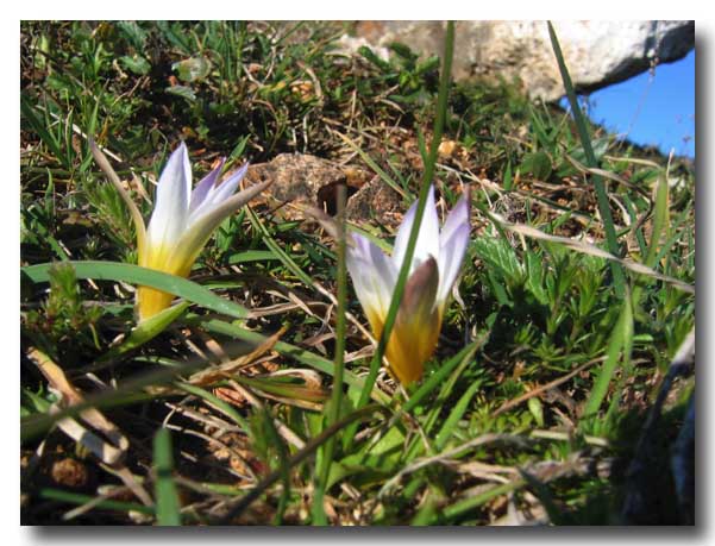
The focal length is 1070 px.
i need the depth for the spot at pixel (x=574, y=455)
(in centimeters) Return JSON. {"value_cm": 16.2}
From where this photo was taken, how far away is the narrow strap-shaped leaf seen at (x=144, y=280) (centimeters)? Return JSON. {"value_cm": 18.1}
Distance between the white flower seen at (x=416, y=289) and the narrow strap-shaped leaf seen at (x=144, y=280) please
(in centimeters) Return JSON. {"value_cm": 5.0}
What is the direct line distance between the spot at pixel (x=146, y=288) and the purple-striped petal seen at (x=171, y=200) (centimeters)? Return JSON. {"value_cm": 1.6}
